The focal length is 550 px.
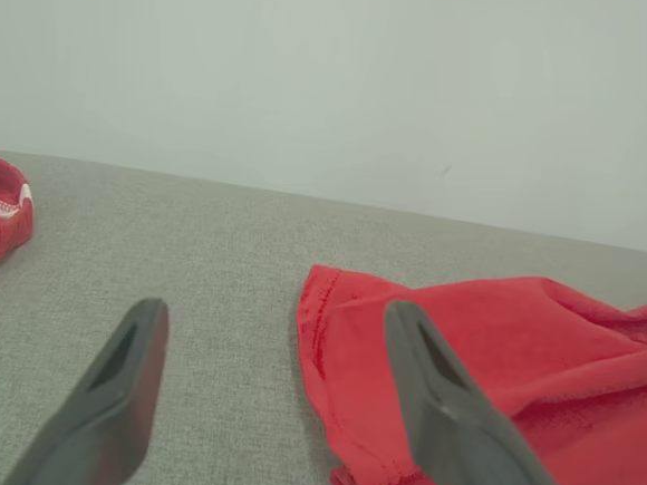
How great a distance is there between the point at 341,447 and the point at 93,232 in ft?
0.775

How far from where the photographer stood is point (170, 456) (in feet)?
0.700

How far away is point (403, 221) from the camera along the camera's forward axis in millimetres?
495

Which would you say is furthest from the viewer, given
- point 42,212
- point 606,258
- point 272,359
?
point 606,258

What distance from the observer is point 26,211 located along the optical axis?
323 mm

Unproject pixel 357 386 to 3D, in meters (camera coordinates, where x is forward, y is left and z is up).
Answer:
(0.262, -0.017, -0.071)

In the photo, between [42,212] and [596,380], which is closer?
[596,380]

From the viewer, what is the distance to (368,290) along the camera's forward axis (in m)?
0.316

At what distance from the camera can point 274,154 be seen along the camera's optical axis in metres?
0.693

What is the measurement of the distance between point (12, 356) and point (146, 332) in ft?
0.633

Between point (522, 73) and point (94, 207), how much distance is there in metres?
0.533

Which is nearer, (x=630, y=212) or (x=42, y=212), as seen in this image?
(x=42, y=212)

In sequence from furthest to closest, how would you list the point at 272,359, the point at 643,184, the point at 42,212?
the point at 643,184, the point at 42,212, the point at 272,359

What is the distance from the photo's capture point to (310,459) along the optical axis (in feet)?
0.748

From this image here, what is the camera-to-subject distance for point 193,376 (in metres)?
0.253

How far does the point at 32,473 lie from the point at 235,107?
638mm

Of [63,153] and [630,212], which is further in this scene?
[630,212]

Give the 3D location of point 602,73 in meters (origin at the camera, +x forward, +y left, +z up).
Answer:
(0.703, -0.331, 0.200)

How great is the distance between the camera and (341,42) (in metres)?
0.652

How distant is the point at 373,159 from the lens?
71.3cm

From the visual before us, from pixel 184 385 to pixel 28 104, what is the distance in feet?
1.764

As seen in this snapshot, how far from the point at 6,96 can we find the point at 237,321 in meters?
0.519

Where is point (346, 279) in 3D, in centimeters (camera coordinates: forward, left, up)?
(32.2, -1.3, -2.2)
